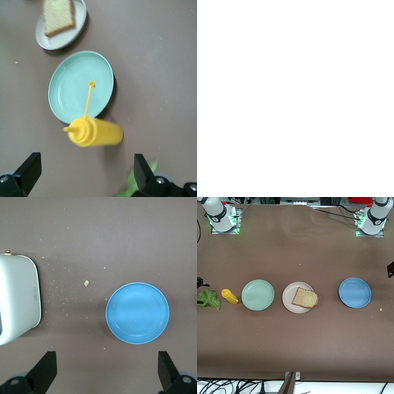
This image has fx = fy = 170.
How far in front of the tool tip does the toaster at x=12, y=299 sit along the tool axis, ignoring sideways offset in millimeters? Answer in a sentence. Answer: Looking down the gripper's axis, the fingertips are behind the toaster at x=12, y=299 by 245 millimetres.
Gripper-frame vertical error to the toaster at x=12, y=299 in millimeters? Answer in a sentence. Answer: For the arm to point straight at the toaster at x=12, y=299, its up/down shift in the gripper's own frame is 17 millimetres up.
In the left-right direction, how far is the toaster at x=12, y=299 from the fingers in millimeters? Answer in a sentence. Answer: The horizontal offset in the image from the tool tip to the toaster at x=12, y=299 is 242 millimetres left.
